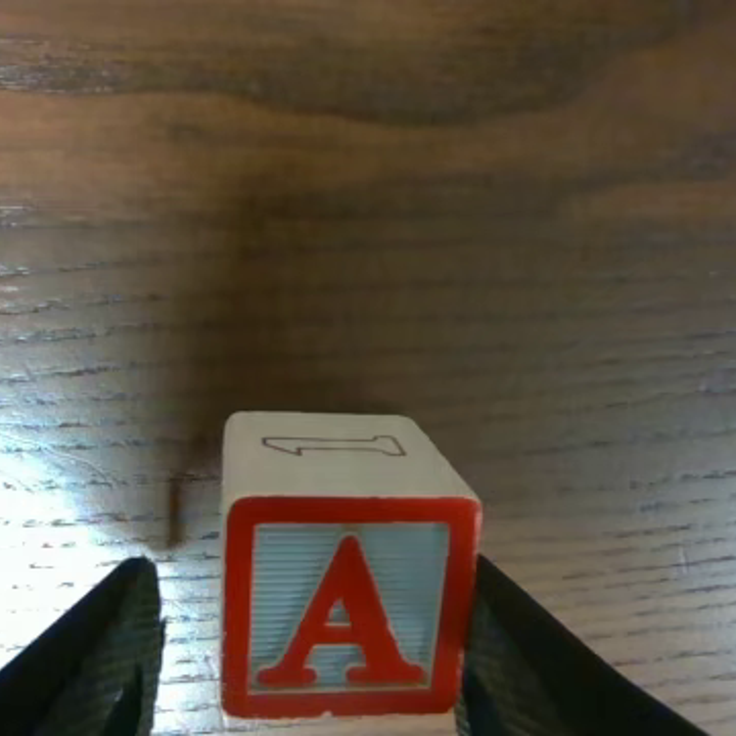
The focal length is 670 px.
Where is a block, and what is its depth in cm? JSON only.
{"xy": [352, 510], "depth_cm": 7.4}
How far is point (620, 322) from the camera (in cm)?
10.5
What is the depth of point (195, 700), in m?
0.11
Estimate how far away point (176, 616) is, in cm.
11.0
